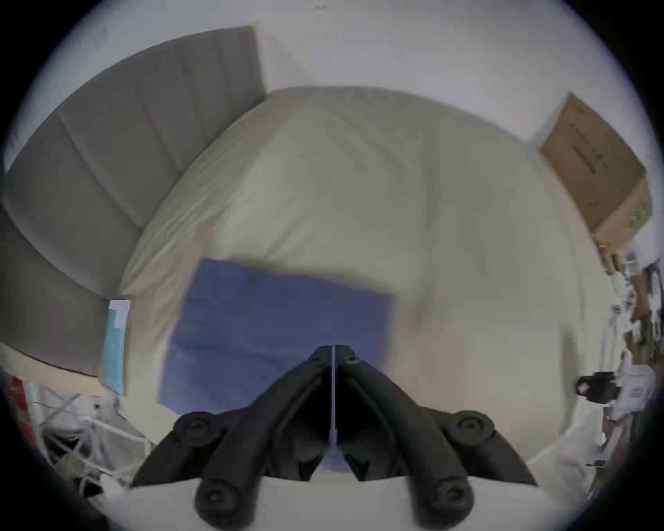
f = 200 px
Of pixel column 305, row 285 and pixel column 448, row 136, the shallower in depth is pixel column 305, row 285.
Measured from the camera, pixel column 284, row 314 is 8.4 inches away.
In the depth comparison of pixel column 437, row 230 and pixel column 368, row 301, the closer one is pixel column 368, row 301.
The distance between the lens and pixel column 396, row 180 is 12.2 inches.
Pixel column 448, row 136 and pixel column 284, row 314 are 23.8 inches apart.
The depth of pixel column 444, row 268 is 9.4 inches.
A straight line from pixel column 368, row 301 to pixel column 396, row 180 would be 8.7 inches long.
